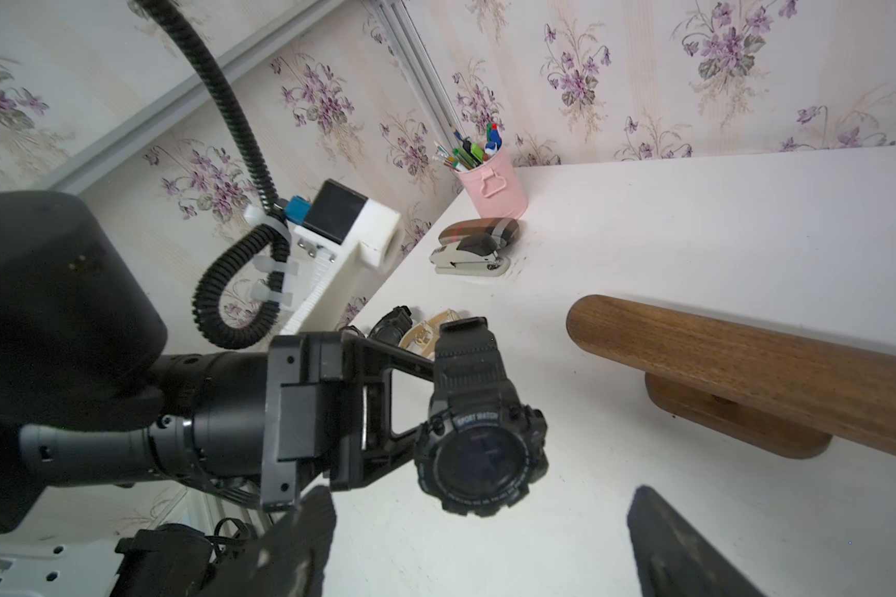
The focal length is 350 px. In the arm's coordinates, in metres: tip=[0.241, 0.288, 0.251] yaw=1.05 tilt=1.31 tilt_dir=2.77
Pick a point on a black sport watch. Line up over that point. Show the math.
Black sport watch: at (480, 455)
Spot straight below the gripper: below the image
Gap right in the image ≈ -0.013 m
Gap up in the image ≈ 0.026 m
Image right, in the arm's axes = (cos(yaw), sin(yaw)) = (cos(1.05), sin(1.05)) = (0.498, 0.867)
Image up, in the arm's axes = (-sin(yaw), cos(yaw)) = (-0.867, 0.498)
Move = gap right · image right + gap up · image up = -0.013 · (0.498, 0.867) + 0.026 · (-0.867, 0.498) = (-0.029, 0.002) m
Target = tip + move = (0.241, 0.288) + (-0.029, 0.002) = (0.212, 0.290) m
Length of the move = √((-0.029)² + 0.002²) = 0.029 m
Lined up already (within 0.02 m)? 0.029 ≥ 0.02, so no
